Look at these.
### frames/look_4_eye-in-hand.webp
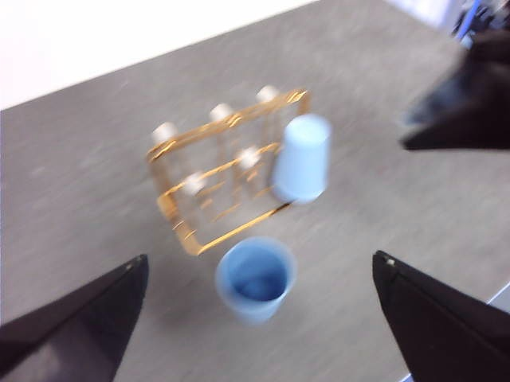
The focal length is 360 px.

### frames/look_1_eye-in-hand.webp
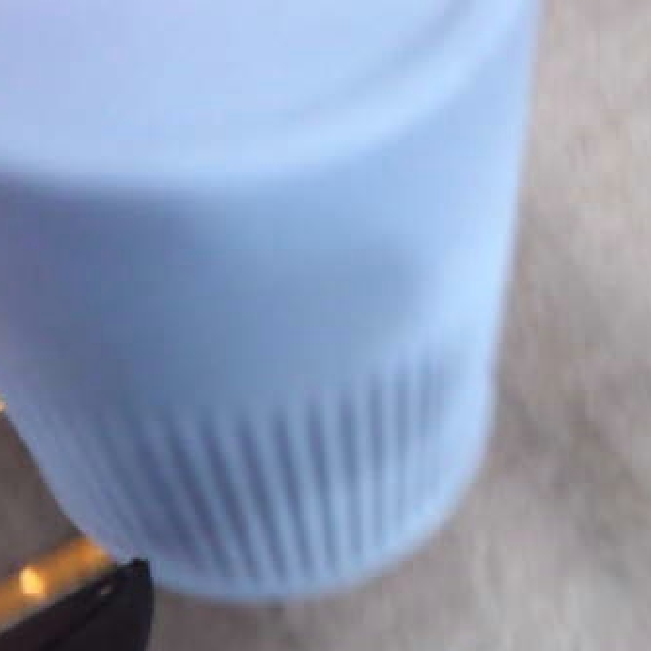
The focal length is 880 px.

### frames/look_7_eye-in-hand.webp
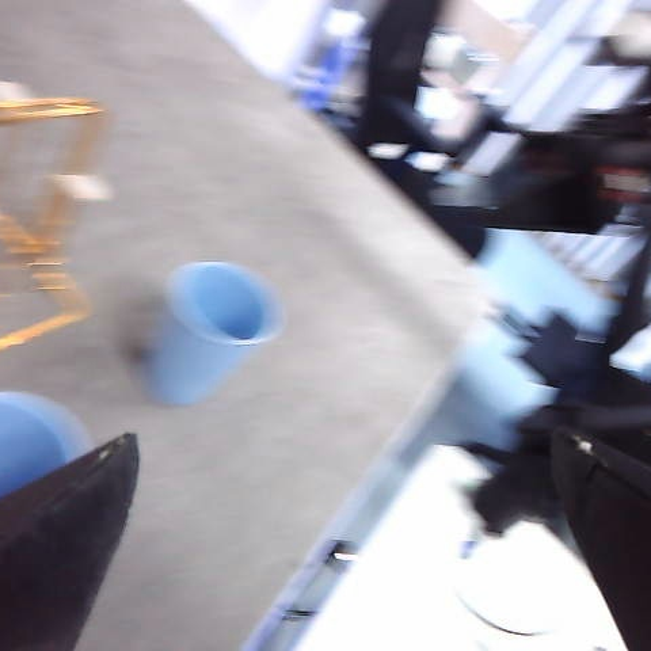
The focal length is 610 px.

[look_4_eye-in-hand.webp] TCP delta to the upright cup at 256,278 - 0.6 centimetres to the left; 21.2 centimetres down; 30.6 centimetres forward
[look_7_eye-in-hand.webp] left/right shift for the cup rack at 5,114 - 20.9 centimetres to the left
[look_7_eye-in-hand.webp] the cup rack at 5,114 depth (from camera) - 37.9 centimetres
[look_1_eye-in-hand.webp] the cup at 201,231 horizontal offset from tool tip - 2.5 centimetres to the left
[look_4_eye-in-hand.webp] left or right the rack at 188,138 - left
